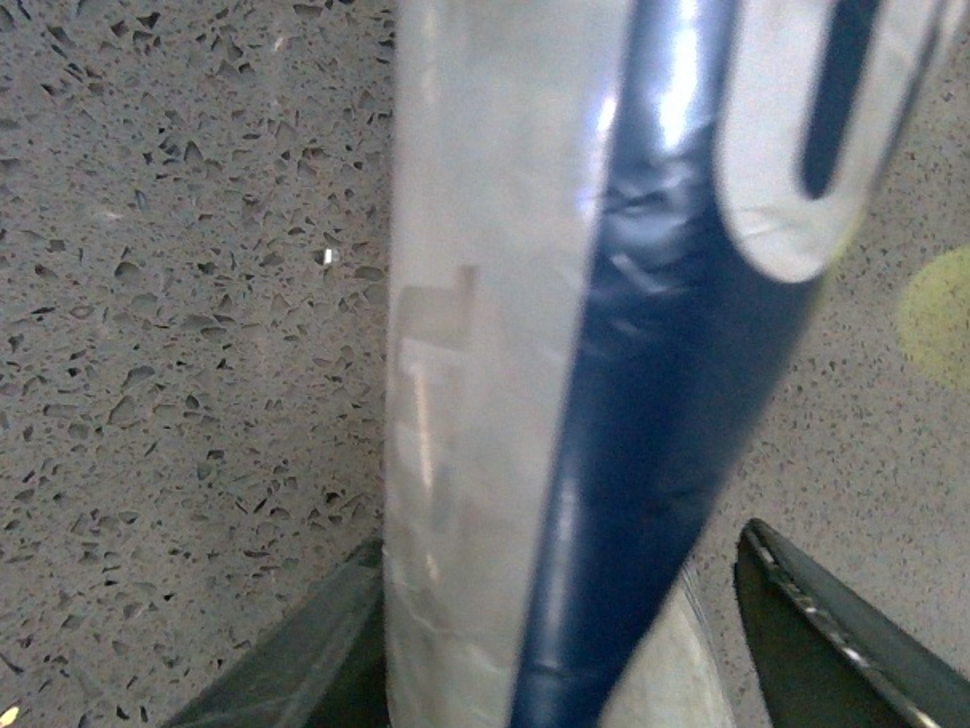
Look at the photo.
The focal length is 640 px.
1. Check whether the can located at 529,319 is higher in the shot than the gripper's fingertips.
yes
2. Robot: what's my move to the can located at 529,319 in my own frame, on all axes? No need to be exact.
6 mm to the left; 42 mm up; 12 mm back
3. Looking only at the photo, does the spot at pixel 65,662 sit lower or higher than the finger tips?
lower
